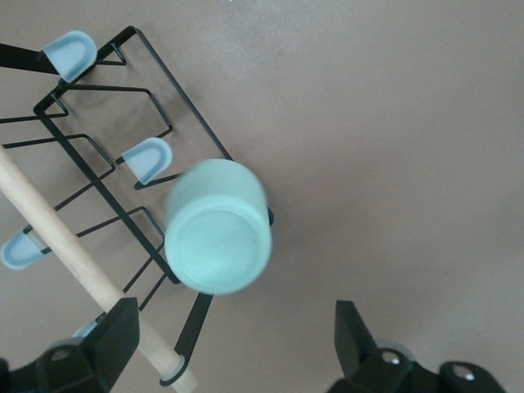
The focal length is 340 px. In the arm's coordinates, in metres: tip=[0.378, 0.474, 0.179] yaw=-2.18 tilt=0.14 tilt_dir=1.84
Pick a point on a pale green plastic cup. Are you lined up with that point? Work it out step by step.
Pale green plastic cup: pixel (218, 235)
Spot straight below the gripper: (249, 266)
Error right in the image ≈ -0.019 m
Error up in the image ≈ 0.021 m
Image right, in the arm's axes = (cos(yaw), sin(yaw)) = (cos(-2.18), sin(-2.18)) = (-0.572, -0.820)
Image up, in the arm's axes = (-sin(yaw), cos(yaw)) = (0.820, -0.572)
Move = error right × image right + error up × image up = -0.019 × (-0.572, -0.820) + 0.021 × (0.820, -0.572) = (0.028, 0.004) m
Target = tip + move = (0.378, 0.474) + (0.028, 0.004) = (0.406, 0.478) m
Length of the move = √(0.028² + 0.004²) = 0.028 m
Lined up (within 0.02 m)? 0.028 ≥ 0.02, so no
